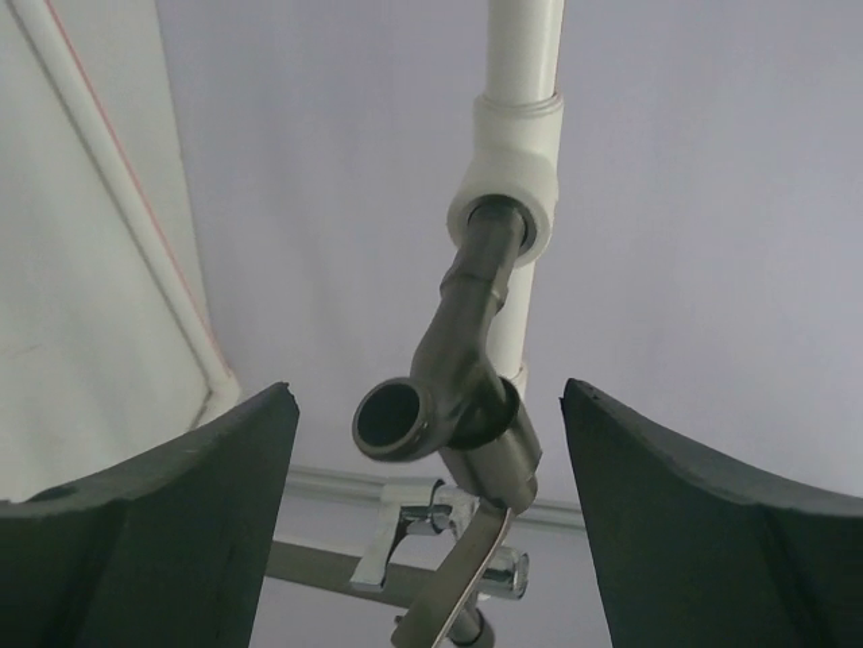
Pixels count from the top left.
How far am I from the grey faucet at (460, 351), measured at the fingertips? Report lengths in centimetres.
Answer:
1.8
